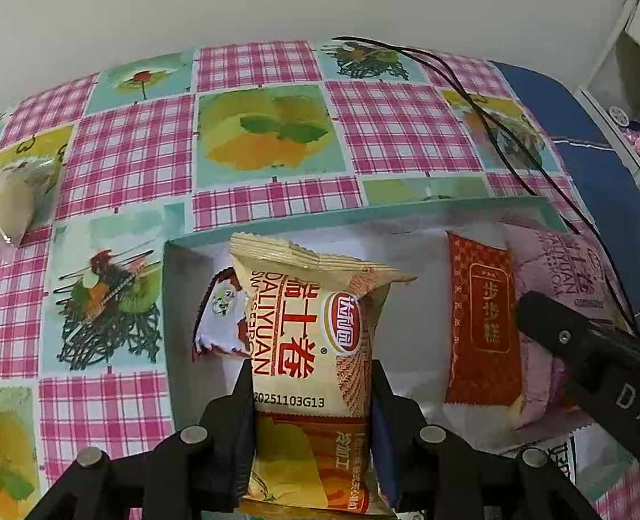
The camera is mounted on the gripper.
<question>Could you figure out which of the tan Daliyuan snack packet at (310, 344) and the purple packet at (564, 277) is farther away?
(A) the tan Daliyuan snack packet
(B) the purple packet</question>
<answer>B</answer>
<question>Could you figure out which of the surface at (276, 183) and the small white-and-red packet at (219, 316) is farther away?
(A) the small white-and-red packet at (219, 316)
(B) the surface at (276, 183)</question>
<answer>B</answer>
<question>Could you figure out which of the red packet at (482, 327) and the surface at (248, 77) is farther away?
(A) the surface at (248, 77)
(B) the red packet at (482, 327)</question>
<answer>A</answer>
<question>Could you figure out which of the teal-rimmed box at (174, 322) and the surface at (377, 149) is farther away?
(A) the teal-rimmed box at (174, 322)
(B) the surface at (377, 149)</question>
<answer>B</answer>
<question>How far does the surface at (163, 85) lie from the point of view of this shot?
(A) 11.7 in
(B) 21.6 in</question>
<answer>A</answer>
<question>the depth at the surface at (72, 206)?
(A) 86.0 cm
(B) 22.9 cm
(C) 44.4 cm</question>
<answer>B</answer>
